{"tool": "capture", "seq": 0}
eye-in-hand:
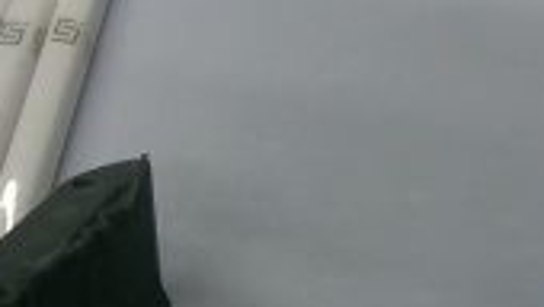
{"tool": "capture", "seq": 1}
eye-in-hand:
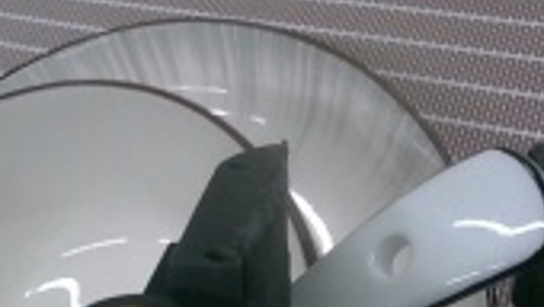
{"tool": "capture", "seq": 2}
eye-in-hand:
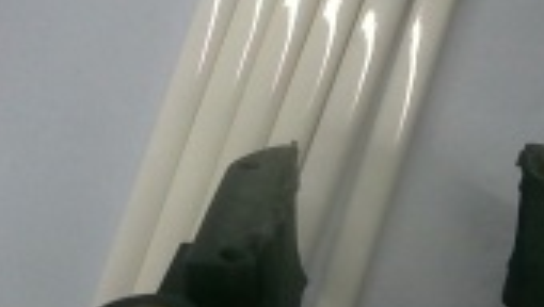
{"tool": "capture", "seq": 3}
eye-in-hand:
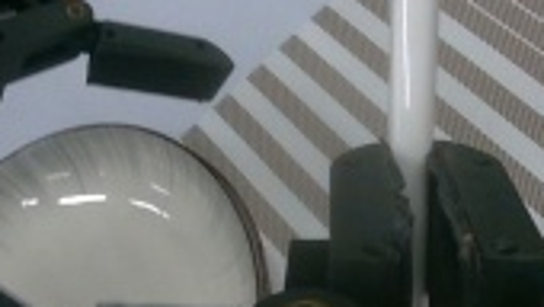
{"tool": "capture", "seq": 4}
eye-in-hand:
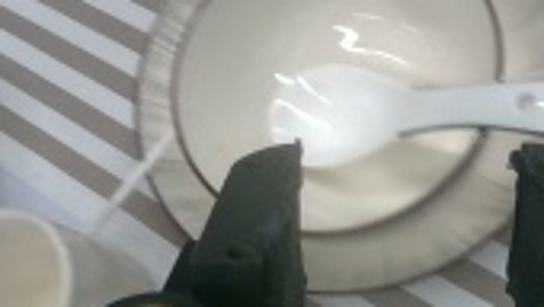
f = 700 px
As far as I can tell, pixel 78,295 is 24.7 centimetres from the camera.
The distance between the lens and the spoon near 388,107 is 24.5 centimetres.
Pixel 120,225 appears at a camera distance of 32.5 centimetres.
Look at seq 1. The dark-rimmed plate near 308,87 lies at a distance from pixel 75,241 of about 7.1 centimetres.
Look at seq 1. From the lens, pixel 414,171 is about 16.5 centimetres away.
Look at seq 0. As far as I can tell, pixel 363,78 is 12.0 centimetres from the camera.
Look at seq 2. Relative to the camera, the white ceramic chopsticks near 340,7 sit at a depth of 12.6 centimetres.
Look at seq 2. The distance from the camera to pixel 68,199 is 13.3 centimetres.
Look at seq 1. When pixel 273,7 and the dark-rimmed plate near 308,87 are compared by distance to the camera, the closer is the dark-rimmed plate near 308,87.
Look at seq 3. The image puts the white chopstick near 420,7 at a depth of 8.8 centimetres.
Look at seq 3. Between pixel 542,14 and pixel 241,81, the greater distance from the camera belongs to pixel 241,81.
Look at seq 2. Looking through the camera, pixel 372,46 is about 12.5 centimetres away.
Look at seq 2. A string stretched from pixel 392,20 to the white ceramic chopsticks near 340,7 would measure 1.0 centimetres.
